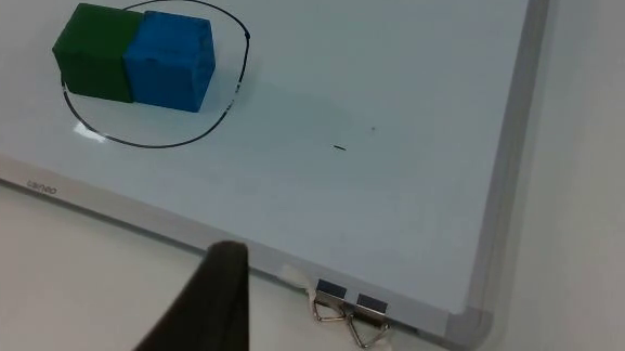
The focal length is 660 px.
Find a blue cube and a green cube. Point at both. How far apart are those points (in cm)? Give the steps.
Blue cube: pixel (168, 57), depth ≈ 45.6 cm
Green cube: pixel (89, 48), depth ≈ 46.4 cm
Difference in the image plane ≈ 5.7 cm
Depth difference = 46.4 - 45.6 = 0.8 cm
Total distance = √(difference in the image plane² + depth difference²) = √(5.7² + 0.8²) = 5.8 cm
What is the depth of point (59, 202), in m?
0.447
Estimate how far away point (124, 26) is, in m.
0.478
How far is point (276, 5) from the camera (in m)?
0.570
